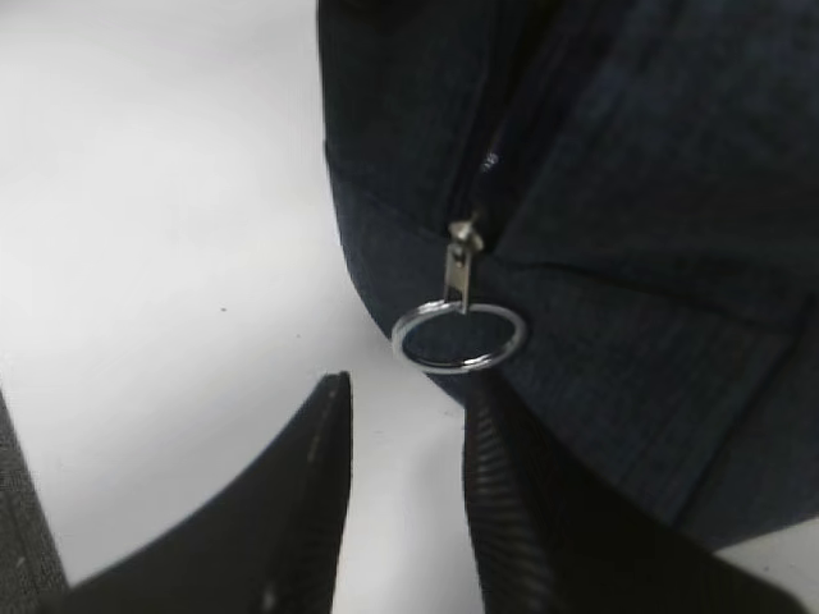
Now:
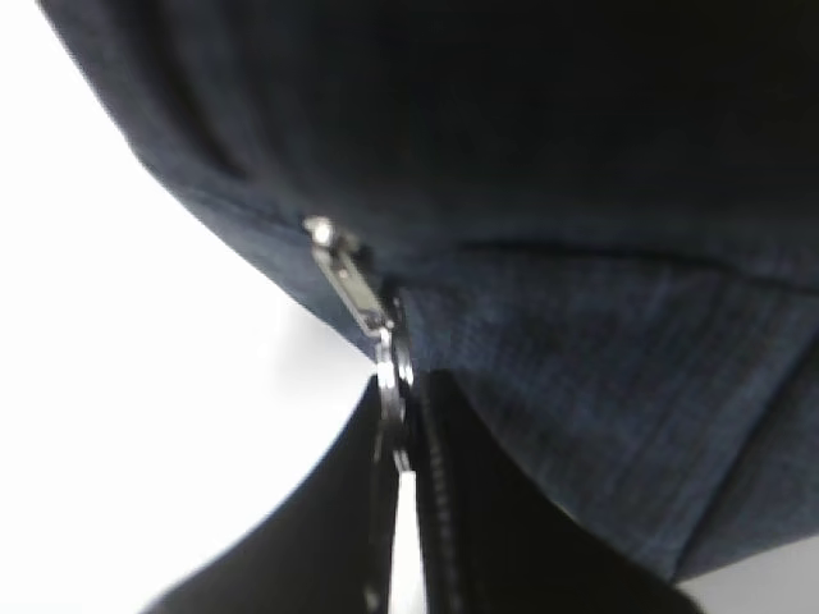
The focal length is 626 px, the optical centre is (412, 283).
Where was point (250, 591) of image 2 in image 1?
on the gripper
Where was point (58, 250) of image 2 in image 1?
[155, 239]
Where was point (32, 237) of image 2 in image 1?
[133, 225]
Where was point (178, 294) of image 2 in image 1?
[257, 290]
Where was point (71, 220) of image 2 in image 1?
[169, 217]
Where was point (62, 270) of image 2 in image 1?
[157, 255]
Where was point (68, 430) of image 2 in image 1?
[148, 384]
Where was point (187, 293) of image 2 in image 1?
[265, 290]
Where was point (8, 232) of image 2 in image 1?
[111, 217]
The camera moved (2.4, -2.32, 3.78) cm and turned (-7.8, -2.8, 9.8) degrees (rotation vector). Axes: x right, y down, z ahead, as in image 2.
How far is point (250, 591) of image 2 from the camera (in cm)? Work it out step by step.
In image 1: it moves with the camera, so can't triangulate
Depth by eye ≈ 5.8 cm
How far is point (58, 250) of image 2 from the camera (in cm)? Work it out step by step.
In image 1: (155, 239)
Lens distortion: small
With the camera's turn undone = (155, 239) rotated by (7.8, 2.8, -9.8) degrees = (176, 196)
Parallax in x = 176 − 58 = 118 px
Pixels from centre = 176 − 412 = -236 px
Depth = (focal length × move right − pixels from centre × move ahead) / parallax = (626 × 2.4 − (-236) × 3.78) / 118 = (1502.4 − (-892.08)) / 118 = 2394.48 / 118 = 20.3 cm
